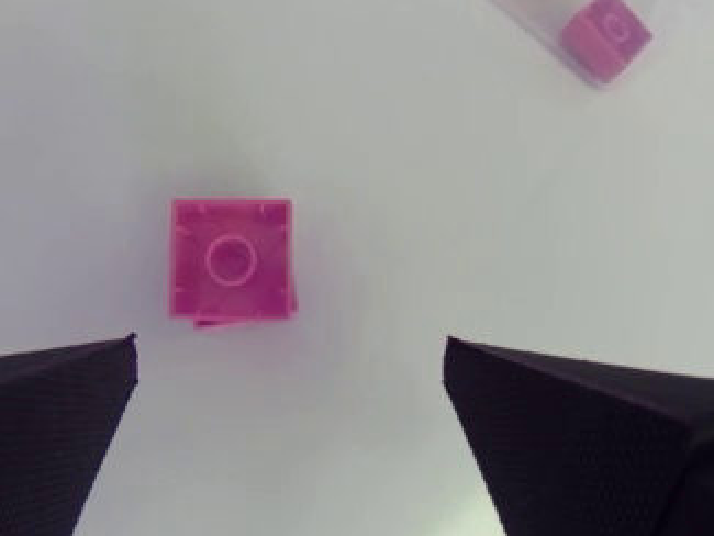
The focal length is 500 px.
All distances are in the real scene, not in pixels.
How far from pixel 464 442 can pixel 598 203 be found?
110 millimetres

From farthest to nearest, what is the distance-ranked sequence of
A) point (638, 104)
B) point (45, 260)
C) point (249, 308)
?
point (638, 104), point (45, 260), point (249, 308)

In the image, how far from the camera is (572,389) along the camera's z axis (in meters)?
0.07

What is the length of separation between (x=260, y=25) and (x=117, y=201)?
0.306 ft

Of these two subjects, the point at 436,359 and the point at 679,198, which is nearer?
the point at 436,359

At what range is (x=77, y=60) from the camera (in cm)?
17.5

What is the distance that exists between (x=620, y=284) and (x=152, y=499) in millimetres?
196

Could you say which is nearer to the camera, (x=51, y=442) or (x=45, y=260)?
(x=51, y=442)

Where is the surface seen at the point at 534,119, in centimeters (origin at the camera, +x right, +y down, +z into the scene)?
(7.6, -6.0, 19.5)

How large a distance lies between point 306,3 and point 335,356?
145 millimetres

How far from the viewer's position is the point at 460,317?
0.577 ft

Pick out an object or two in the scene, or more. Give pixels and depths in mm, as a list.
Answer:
- brick (233, 264): 139 mm

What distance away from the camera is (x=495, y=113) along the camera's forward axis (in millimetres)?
193

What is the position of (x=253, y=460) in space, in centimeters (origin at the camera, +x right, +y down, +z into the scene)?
(-3.3, 6.6, 15.8)

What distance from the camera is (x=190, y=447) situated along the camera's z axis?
0.16 m

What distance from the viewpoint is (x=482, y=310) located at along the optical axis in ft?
0.58

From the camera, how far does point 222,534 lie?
0.15 metres

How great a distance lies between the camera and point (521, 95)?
196 millimetres
